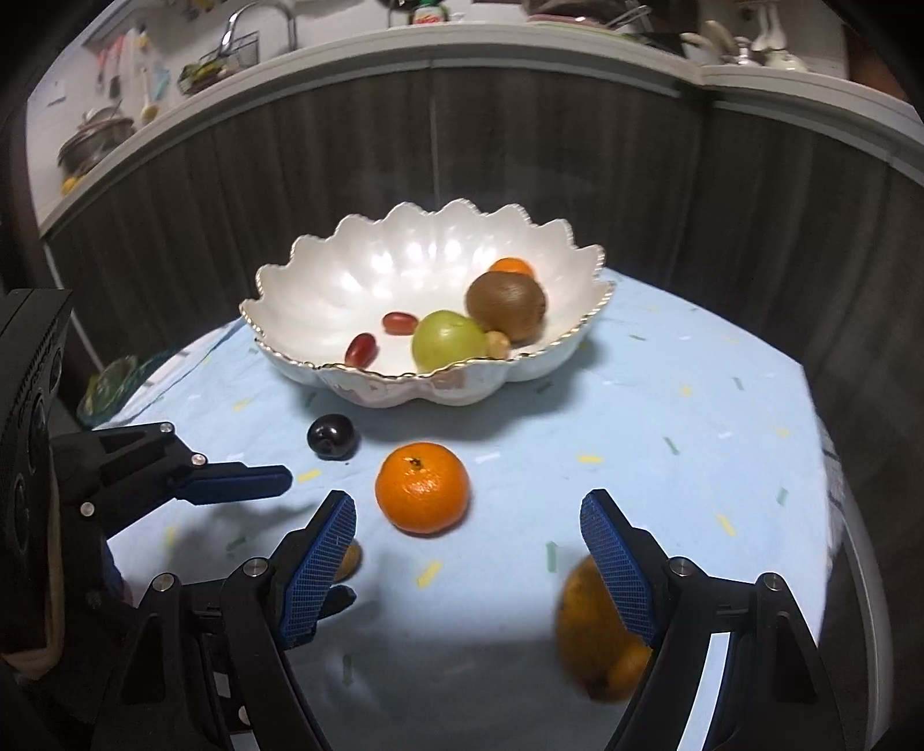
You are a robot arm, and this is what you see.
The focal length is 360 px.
Input: Looking from the camera, where would a wedge on the blurred mango at (589,636) stop it from drifting sideways into the orange at (420,485), right or left?
Output: left
Input: A list sorted from nearest to farthest from the camera puts the orange at (420,485) before the blurred mango at (589,636). Is that order wrong or correct?
Output: wrong
Input: For which would a laser rangefinder at the camera measure a shorter light flight time: the blurred mango at (589,636) or the orange at (420,485)?
Output: the blurred mango
Input: To crop this photo so the blurred mango at (589,636) stays in but the orange at (420,485) is cut off, which side should I trim from, right or left?
Output: left
Input: Sweeping your gaze up the frame from its lower edge, which would you notice first, the orange at (420,485) or the blurred mango at (589,636)?
Output: the blurred mango
